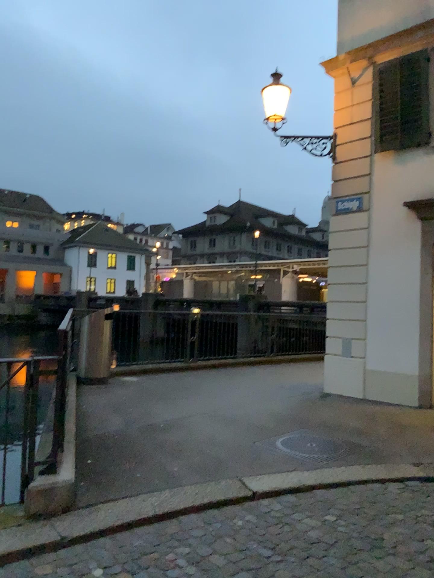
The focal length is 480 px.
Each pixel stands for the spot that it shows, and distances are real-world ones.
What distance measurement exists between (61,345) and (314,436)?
264cm

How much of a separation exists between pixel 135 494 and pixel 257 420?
1909 millimetres

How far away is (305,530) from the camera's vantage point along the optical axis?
2926 millimetres

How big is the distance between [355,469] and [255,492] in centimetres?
102

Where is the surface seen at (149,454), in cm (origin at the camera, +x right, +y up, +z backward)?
(-59, -151, -422)

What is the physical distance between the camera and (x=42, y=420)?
3322mm

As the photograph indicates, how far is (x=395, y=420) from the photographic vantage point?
16.2 ft

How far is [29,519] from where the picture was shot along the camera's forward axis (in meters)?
3.09

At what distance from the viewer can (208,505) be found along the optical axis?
3396mm

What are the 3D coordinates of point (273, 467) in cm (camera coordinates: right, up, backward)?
(50, -160, -416)

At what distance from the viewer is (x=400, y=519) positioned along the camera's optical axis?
3.13 meters

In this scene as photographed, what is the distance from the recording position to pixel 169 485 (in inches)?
139

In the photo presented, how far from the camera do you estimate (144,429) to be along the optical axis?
15.2ft

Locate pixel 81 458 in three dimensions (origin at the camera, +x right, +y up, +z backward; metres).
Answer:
(-1.13, -1.48, -4.03)

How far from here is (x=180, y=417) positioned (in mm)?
4895
